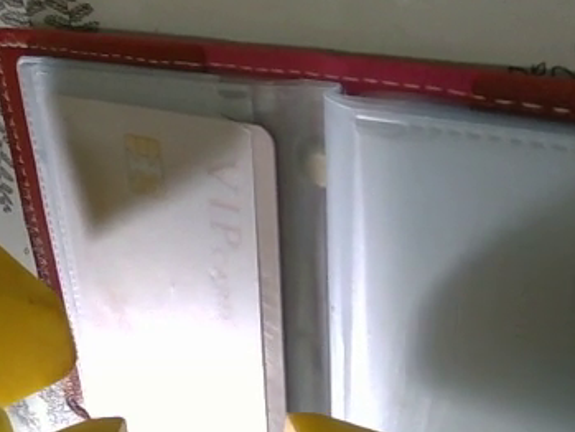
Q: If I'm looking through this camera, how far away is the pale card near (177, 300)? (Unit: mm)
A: 123 mm
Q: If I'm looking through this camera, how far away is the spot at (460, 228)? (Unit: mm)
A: 85 mm
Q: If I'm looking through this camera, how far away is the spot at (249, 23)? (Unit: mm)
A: 97 mm
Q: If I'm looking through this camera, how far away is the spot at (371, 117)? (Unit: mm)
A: 86 mm
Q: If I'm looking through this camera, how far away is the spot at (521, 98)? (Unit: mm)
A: 78 mm
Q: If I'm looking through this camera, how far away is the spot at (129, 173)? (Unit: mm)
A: 116 mm
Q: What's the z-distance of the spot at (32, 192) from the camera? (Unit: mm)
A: 139 mm
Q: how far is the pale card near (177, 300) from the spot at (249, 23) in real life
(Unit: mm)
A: 54 mm
